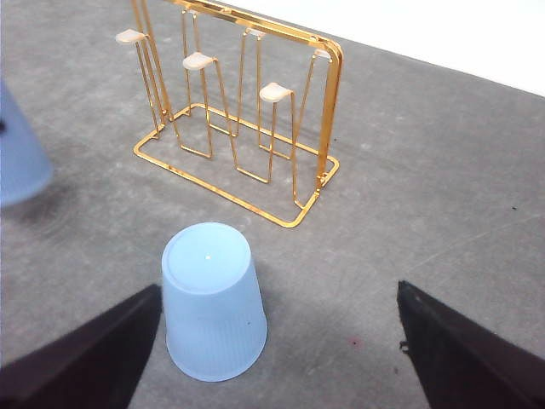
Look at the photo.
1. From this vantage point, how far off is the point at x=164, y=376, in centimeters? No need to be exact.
Approximately 30 cm
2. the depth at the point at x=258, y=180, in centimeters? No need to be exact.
Approximately 45 cm
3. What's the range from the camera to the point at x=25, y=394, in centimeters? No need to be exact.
Approximately 7 cm
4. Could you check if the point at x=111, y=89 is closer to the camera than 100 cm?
Yes
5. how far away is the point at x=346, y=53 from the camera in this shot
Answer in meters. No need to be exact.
Approximately 0.68 m
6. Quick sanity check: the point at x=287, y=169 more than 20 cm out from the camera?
Yes
